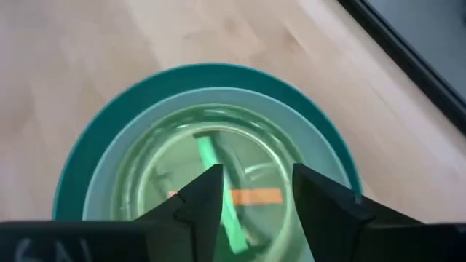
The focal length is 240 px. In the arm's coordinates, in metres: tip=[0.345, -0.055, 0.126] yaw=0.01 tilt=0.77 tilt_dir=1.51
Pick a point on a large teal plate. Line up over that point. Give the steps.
Large teal plate: at (80, 152)
Going straight down, the gripper lands at: (238, 199)
Gap right in the picture ≈ -0.131 m
Gap up in the picture ≈ 0.034 m
Picture right, in the arm's axes = (cos(yaw), sin(yaw)) = (cos(0.01), sin(0.01)) = (1.000, 0.010)
Picture up, in the arm's axes = (-sin(yaw), cos(yaw)) = (-0.010, 1.000)
Move = gap right × picture right + gap up × picture up = -0.131 × (1.000, 0.010) + 0.034 × (-0.010, 1.000) = (-0.131, 0.033) m
New position = tip + move = (0.345, -0.055) + (-0.131, 0.033) = (0.214, -0.022) m
Length of the move = √((-0.131)² + 0.033²) = 0.135 m
Lined up before the move (within 0.02 m)? 0.135 ≥ 0.02, so no
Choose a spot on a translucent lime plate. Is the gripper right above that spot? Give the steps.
Translucent lime plate: at (182, 157)
Going straight down, the gripper lands at: (238, 199)
Gap right in the picture ≈ -0.050 m
Gap up in the picture ≈ 0.036 m
Picture right, in the arm's axes = (cos(yaw), sin(yaw)) = (cos(0.01), sin(0.01)) = (1.000, 0.010)
Picture up, in the arm's axes = (-sin(yaw), cos(yaw)) = (-0.010, 1.000)
Move = gap right × picture right + gap up × picture up = -0.050 × (1.000, 0.010) + 0.036 × (-0.010, 1.000) = (-0.050, 0.035) m
New position = tip + move = (0.345, -0.055) + (-0.050, 0.035) = (0.295, -0.020) m
Length of the move = √((-0.050)² + 0.035²) = 0.061 m
Lined up (within 0.02 m)? 0.061 ≥ 0.02, so no
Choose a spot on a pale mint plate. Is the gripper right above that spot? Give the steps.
Pale mint plate: at (124, 145)
Going straight down, the gripper lands at: (238, 199)
Gap right in the picture ≈ -0.093 m
Gap up in the picture ≈ 0.039 m
Picture right, in the arm's axes = (cos(yaw), sin(yaw)) = (cos(0.01), sin(0.01)) = (1.000, 0.010)
Picture up, in the arm's axes = (-sin(yaw), cos(yaw)) = (-0.010, 1.000)
Move = gap right × picture right + gap up × picture up = -0.093 × (1.000, 0.010) + 0.039 × (-0.010, 1.000) = (-0.093, 0.038) m
New position = tip + move = (0.345, -0.055) + (-0.093, 0.038) = (0.252, -0.017) m
Length of the move = √((-0.093)² + 0.038²) = 0.100 m
Lined up (within 0.02 m)? 0.100 ≥ 0.02, so no
